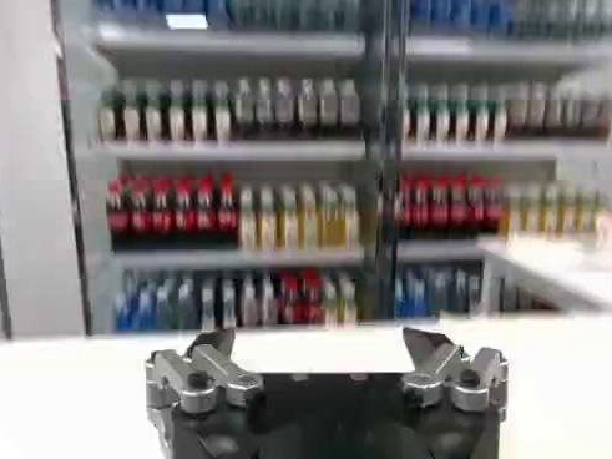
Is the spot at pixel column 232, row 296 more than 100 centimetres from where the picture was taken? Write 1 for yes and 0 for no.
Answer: 1
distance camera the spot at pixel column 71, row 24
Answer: 122.5 centimetres
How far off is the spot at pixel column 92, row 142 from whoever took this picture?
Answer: 125.6 centimetres
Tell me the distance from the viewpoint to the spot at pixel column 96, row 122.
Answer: 125.3 centimetres
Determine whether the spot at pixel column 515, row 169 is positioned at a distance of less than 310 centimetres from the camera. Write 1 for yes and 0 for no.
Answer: 1
